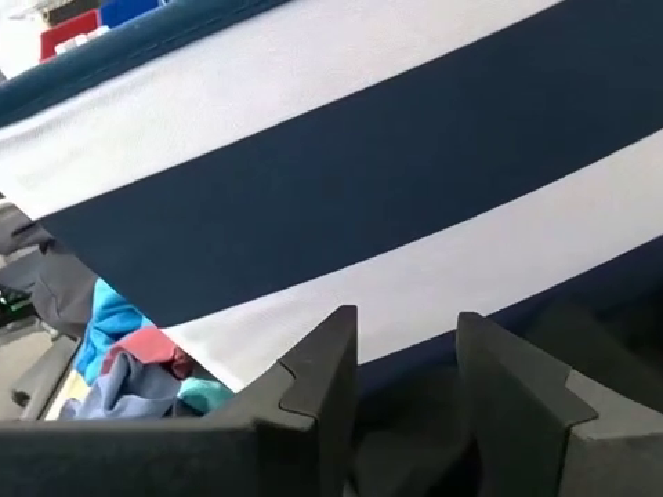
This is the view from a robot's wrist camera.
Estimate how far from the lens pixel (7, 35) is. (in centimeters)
387.5
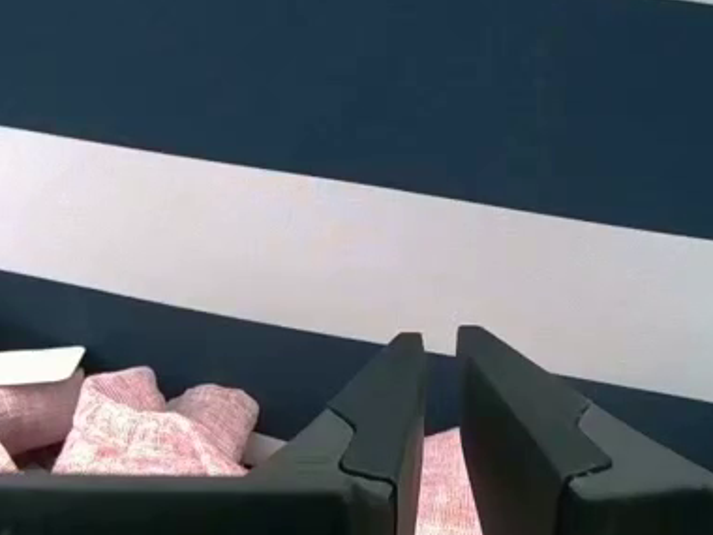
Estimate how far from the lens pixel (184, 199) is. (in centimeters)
20.1
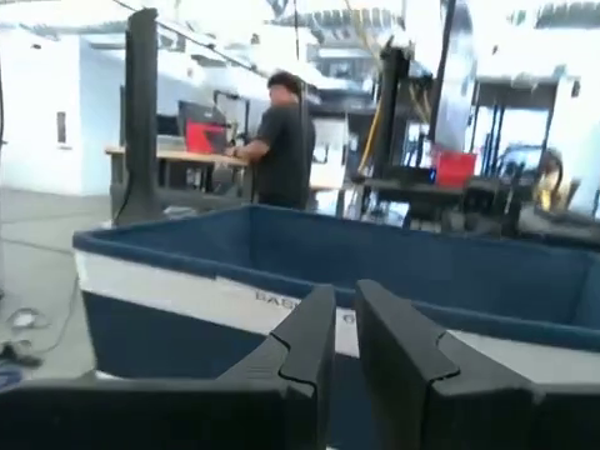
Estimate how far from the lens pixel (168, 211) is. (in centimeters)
219.1
